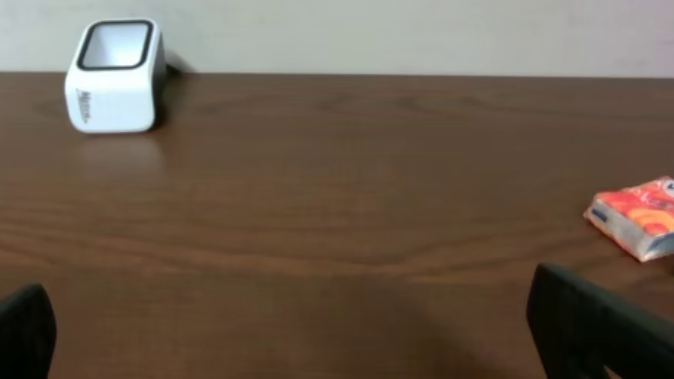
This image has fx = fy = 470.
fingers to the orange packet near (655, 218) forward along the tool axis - 19.8cm
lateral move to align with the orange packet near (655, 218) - right: 25.5cm
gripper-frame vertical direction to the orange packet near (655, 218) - down
